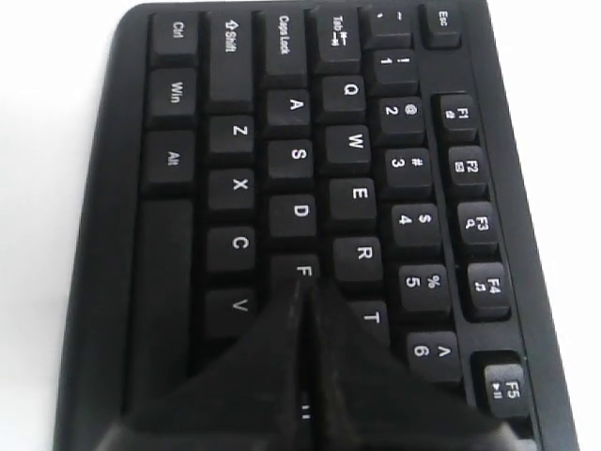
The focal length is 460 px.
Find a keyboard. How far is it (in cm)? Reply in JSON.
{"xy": [236, 141], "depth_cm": 15.1}
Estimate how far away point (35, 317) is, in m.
0.150
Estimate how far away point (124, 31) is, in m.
0.170
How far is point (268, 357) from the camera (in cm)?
7.7
